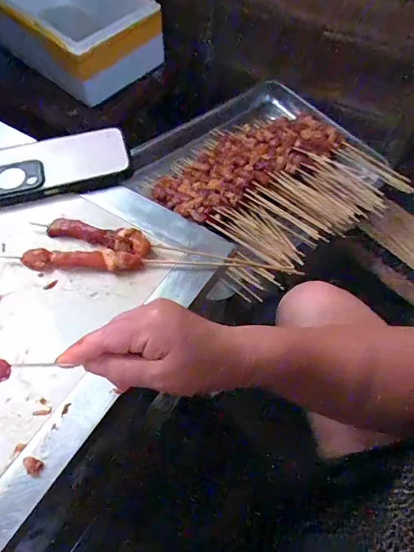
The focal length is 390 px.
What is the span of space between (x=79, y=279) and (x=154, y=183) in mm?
335

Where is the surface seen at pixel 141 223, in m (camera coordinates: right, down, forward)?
(-0.071, -0.056, 0.427)

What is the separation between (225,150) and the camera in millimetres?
703

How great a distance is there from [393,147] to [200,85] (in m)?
0.414

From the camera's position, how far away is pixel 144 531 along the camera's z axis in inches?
13.85

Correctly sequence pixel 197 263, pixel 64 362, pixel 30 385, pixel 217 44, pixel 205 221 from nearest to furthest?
pixel 64 362
pixel 30 385
pixel 197 263
pixel 205 221
pixel 217 44

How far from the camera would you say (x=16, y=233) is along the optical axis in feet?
1.374

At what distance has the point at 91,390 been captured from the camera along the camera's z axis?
1.062 feet

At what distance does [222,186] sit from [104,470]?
1.543 feet

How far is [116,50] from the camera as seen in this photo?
0.867 metres

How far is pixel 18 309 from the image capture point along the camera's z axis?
37.1cm

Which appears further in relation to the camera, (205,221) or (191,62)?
(191,62)

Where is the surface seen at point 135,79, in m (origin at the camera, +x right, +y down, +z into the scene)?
(-0.162, -0.442, 0.931)

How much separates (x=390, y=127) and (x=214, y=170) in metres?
0.345

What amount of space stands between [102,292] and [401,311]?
52.8 centimetres

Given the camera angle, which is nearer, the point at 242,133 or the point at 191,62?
the point at 242,133

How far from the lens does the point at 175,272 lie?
393mm

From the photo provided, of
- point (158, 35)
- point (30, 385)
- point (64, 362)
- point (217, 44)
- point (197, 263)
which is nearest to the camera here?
point (64, 362)

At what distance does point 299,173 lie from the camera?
27.02 inches

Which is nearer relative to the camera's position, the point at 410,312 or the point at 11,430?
the point at 11,430

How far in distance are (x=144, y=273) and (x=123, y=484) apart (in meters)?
0.211

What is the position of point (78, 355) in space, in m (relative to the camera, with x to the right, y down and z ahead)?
(-0.095, 0.059, 0.282)

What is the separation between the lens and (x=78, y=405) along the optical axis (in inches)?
12.58
